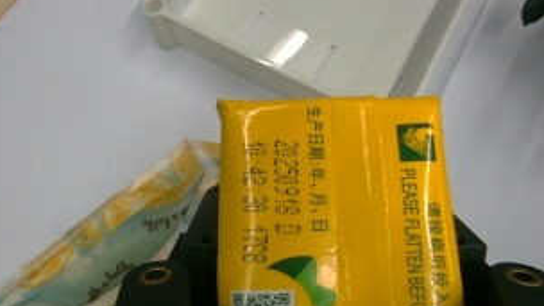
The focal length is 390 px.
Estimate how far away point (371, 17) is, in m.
0.31
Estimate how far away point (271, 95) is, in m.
0.28
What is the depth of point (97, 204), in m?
0.25
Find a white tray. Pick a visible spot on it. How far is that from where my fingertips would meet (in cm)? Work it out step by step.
Where the fingertips would meet: at (316, 208), depth ≈ 11.2 cm
White tray: at (326, 33), depth ≈ 30.3 cm
Ahead = object depth - fingertip depth = 30.3 - 11.2 = 19.1 cm
Right of the fingertips ≈ 2.7 cm
Down from the fingertips ≈ -12.6 cm
Straight-line distance = √(ahead² + right² + down²) = √(19.1² + 2.7² + (-12.6)²) = 23.0 cm
